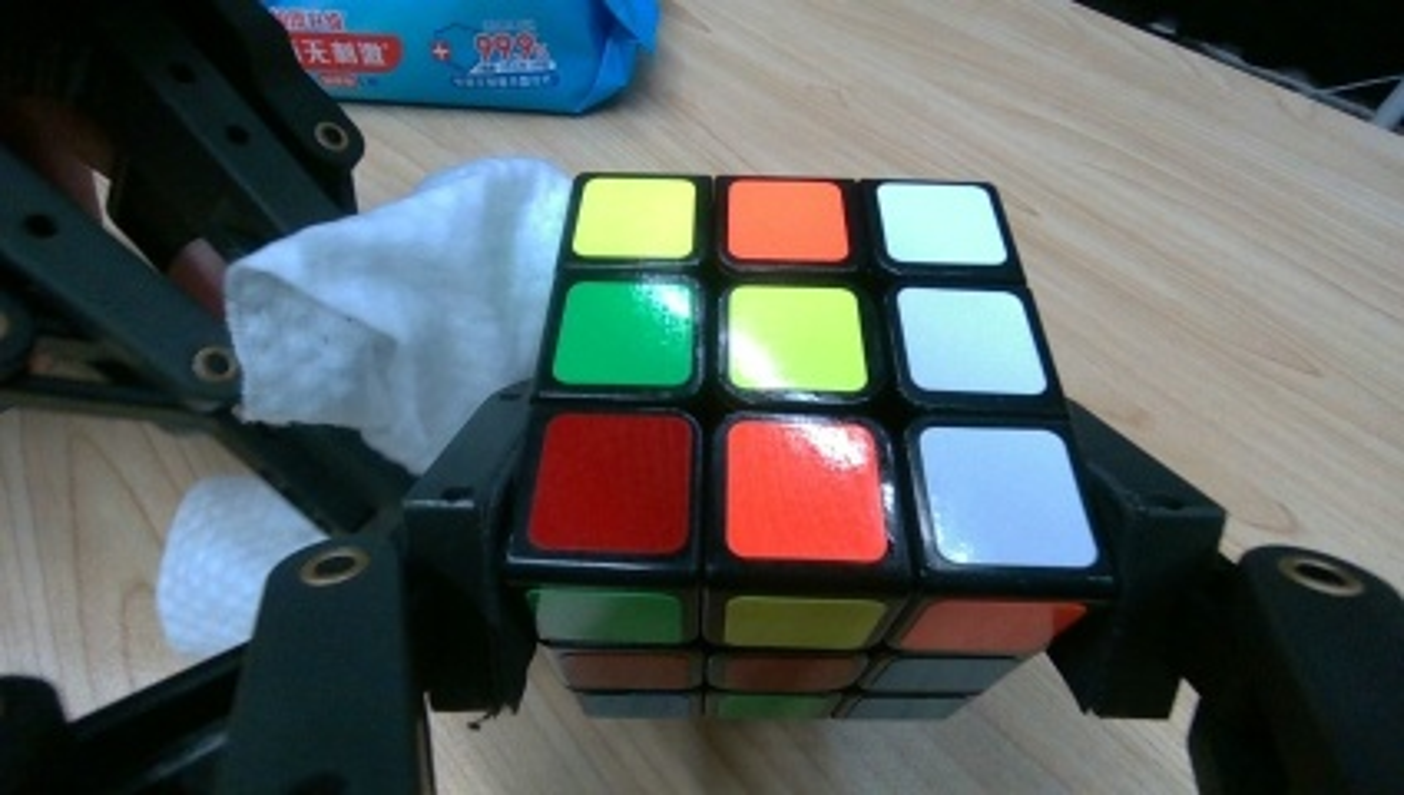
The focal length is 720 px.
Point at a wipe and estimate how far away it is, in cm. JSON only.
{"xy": [399, 332], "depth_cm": 9.5}
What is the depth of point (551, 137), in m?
0.271
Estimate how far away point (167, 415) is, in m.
0.094
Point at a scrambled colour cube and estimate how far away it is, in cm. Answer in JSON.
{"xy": [796, 349], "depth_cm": 7.1}
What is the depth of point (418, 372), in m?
0.099
